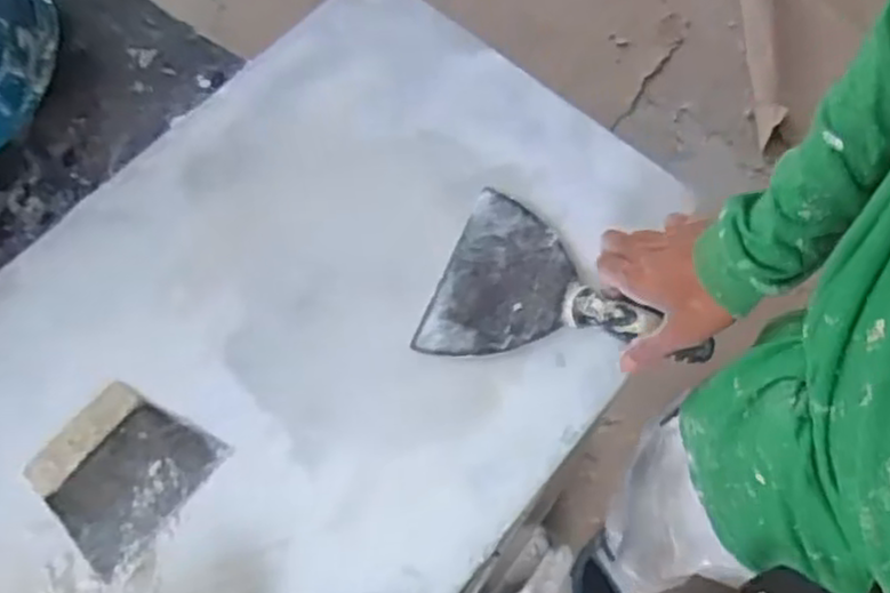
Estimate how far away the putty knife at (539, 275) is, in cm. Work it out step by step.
Opposite edges: (422, 317), (663, 317)
Real size parallel to the image plane ~ 18.1 cm
Size in pixels = 663 - 422 = 241 px
Focal length ~ 810 px
Distance = focal length * real size / size in pixels = 810 * 18.1 / 241 = 60.8 cm
